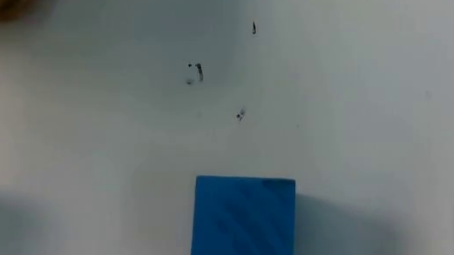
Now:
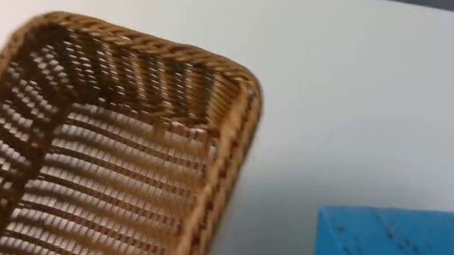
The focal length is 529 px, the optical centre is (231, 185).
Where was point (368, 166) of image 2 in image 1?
out of view
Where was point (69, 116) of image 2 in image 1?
out of view
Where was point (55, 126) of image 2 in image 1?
out of view
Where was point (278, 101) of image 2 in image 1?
out of view
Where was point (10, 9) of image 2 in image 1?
out of view
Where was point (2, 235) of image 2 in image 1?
out of view
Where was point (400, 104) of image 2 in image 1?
out of view
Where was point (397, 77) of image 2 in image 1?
out of view
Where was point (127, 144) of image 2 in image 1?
out of view
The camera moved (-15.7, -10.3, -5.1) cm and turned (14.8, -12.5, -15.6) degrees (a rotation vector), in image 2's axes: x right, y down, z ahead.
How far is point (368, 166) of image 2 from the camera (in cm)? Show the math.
Match in image 1: out of view, so can't triangulate
Depth by eye ≈ 46.7 cm
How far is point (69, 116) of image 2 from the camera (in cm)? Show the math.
Match in image 1: out of view, so can't triangulate
Depth by eye ≈ 51.0 cm
